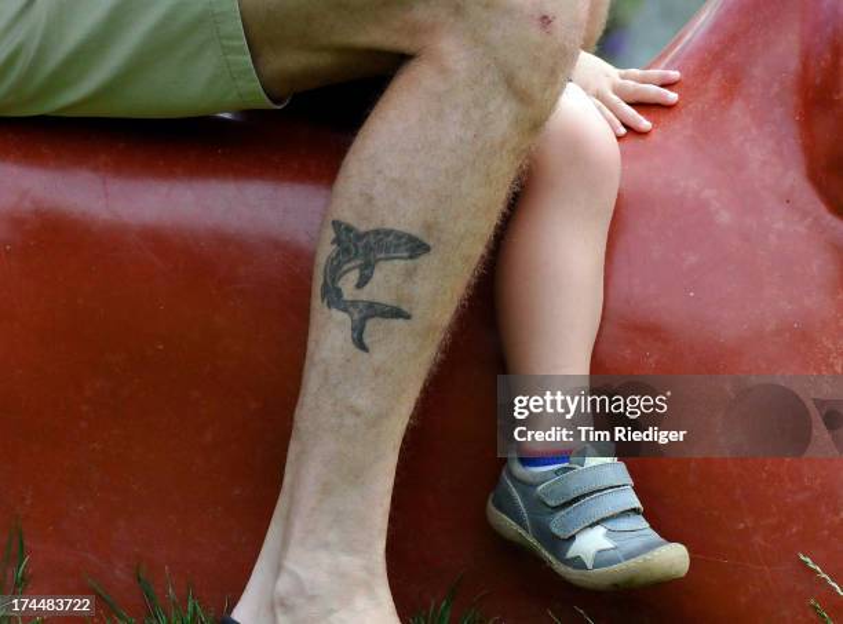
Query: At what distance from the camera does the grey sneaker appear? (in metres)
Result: 1.26 metres
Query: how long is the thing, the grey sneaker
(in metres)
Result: 0.14 metres
